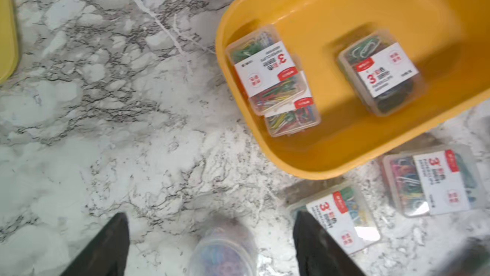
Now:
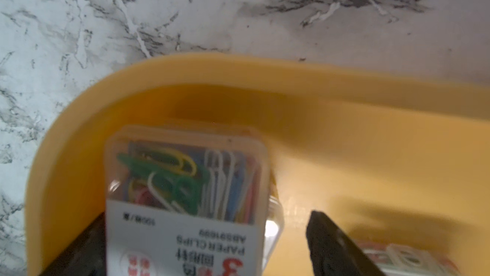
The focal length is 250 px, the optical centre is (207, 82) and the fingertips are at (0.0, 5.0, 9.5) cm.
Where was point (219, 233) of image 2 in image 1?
[271, 50]
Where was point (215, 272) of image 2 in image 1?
[277, 62]
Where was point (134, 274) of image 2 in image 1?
[255, 83]
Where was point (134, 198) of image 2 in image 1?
[242, 59]
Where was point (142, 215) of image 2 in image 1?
[247, 61]
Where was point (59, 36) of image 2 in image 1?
[179, 70]
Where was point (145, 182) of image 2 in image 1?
[240, 54]
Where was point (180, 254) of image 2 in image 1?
[264, 64]
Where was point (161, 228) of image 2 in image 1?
[254, 61]
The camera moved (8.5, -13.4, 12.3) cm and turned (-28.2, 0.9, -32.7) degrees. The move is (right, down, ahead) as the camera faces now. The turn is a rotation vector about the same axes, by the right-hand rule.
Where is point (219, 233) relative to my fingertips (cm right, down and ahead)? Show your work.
Same point in image 1: (271, 50)
Lens distortion: small
Without the rotation = (271, 50) rotated by (28.2, -0.9, 32.7) degrees = (323, -37)
Shift in y = -37 - 233 = -270 px
Pixels from centre = -37 - 82 = -119 px
Depth = (focal length × move down - pixels from centre × move ahead) / shift = (250 × (-13.4) - (-119) × 12.3) / (-270) = (-3350 - (-1463.7)) / (-270) = -1886.3 / (-270) = 7.0 cm
Right of the camera ≈ 0.3 cm
Down from the camera ≈ 4.0 cm
Offset = (right, down, depth) - fingertips = (0.3, 4.0, 7.0) - (0.0, 5.0, 9.5) = (0.3, -1.0, -2.5) cm
Between the fingers? no
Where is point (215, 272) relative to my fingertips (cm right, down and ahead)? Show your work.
Same point in image 1: (277, 62)
Lens distortion: small
Without the rotation = (277, 62) rotated by (28.2, -0.9, 32.7) degrees = (319, -21)
Shift in y = -21 - 272 = -293 px
Pixels from centre = -21 - 82 = -103 px
Depth = (focal length × move down - pixels from centre × move ahead) / shift = (250 × (-13.4) - (-103) × 12.3) / (-293) = (-3350 - (-1266.9)) / (-293) = -2083.1 / (-293) = 7.1 cm
Right of the camera ≈ 0.2 cm
Down from the camera ≈ 5.1 cm
Offset = (right, down, depth) - fingertips = (0.2, 5.1, 7.1) - (0.0, 5.0, 9.5) = (0.2, 0.1, -2.4) cm
Between the fingers? maybe
